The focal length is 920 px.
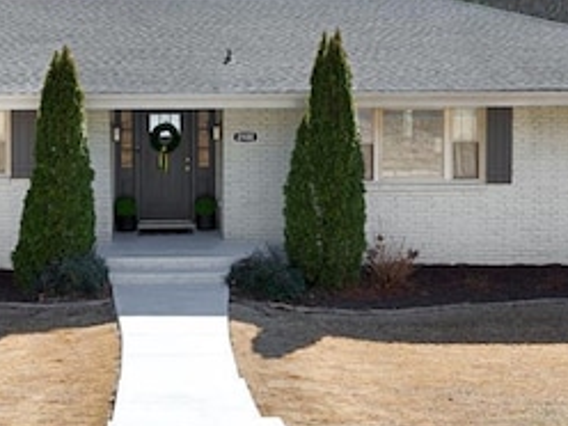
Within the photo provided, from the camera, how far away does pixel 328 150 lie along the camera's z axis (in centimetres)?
1187

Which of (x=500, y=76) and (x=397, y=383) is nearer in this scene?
(x=397, y=383)

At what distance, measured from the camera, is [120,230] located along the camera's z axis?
13.9 meters

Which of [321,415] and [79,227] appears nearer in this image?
[321,415]

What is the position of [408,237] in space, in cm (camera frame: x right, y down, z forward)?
(173, 32, 1324)

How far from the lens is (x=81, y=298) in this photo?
11.2 meters

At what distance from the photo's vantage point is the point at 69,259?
448 inches

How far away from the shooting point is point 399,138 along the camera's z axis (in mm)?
13265

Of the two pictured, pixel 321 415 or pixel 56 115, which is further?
pixel 56 115

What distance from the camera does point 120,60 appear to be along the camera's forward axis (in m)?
13.6

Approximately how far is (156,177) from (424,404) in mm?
7235

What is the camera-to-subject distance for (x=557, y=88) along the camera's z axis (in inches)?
506

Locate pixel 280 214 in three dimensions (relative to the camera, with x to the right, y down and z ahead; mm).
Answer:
(-68, 5, 13270)

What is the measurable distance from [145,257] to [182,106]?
2102 millimetres

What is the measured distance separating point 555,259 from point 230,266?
4801mm

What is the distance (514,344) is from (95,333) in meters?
4.54

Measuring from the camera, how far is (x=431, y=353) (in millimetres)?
9860

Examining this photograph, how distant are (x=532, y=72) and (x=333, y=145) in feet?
11.7

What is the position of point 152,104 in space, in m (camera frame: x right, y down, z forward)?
(-1.79, -1.47, 12.27)

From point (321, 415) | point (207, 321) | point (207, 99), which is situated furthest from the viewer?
point (207, 99)

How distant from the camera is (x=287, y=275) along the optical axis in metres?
11.6

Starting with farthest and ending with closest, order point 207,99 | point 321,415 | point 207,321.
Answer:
point 207,99, point 207,321, point 321,415

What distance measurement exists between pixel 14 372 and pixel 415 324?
4.83m
